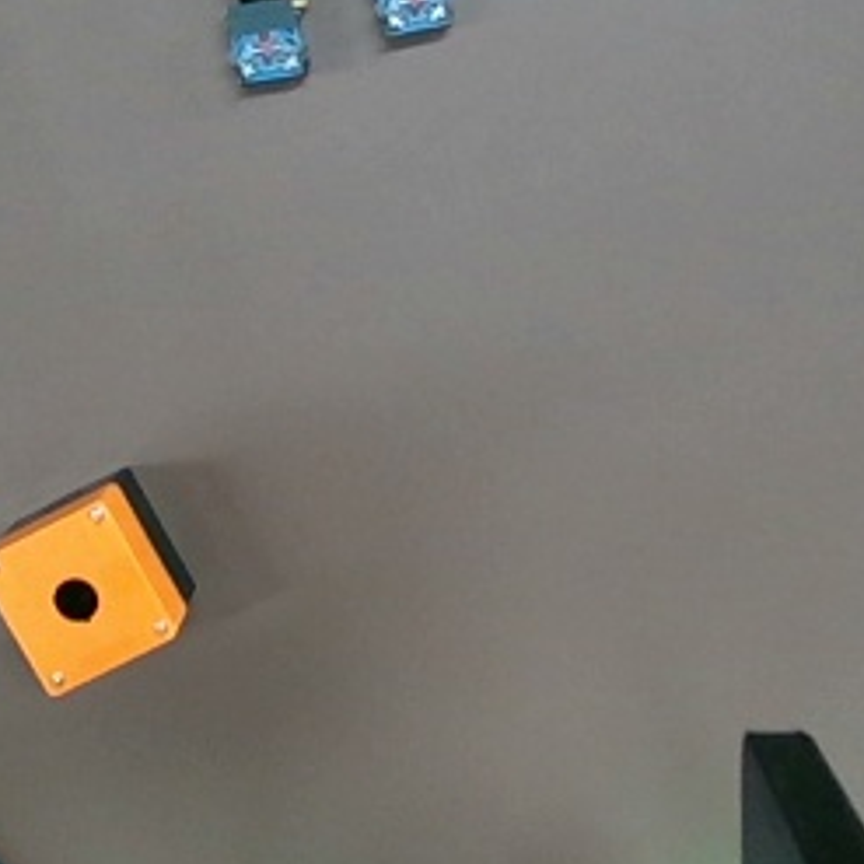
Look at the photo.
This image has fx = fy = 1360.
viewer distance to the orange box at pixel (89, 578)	65.5 centimeters.
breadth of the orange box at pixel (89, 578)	8.7 centimeters.
